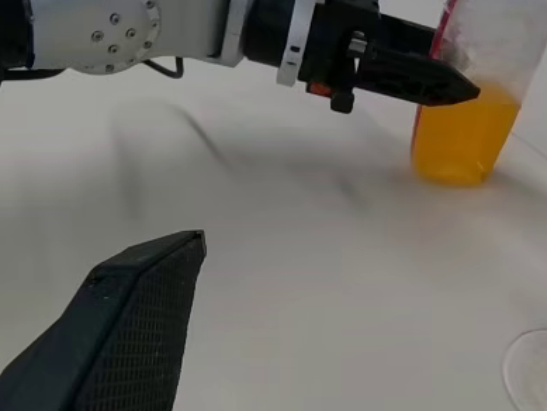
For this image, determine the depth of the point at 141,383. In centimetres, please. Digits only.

7.5

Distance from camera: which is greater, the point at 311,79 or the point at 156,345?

point at 311,79

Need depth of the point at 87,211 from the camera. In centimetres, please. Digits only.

34.2

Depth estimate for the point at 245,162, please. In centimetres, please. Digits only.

38.5

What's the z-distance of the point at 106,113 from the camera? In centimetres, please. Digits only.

43.3

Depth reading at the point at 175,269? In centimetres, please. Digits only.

8.9

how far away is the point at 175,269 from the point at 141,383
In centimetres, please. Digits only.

1.9

